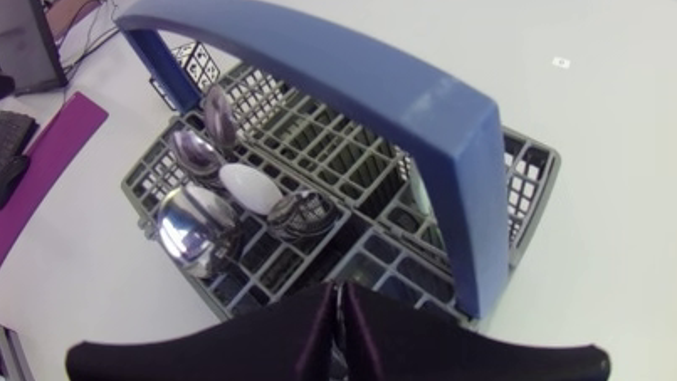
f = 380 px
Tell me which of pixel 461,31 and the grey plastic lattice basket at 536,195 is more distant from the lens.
Pixel 461,31
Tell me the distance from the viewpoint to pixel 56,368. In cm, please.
30.1 centimetres
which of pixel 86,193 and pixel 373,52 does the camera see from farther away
Pixel 86,193
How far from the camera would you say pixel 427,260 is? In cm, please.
12.8 centimetres
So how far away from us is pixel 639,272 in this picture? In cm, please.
20.6 centimetres
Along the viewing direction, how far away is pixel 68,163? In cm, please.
50.7 centimetres
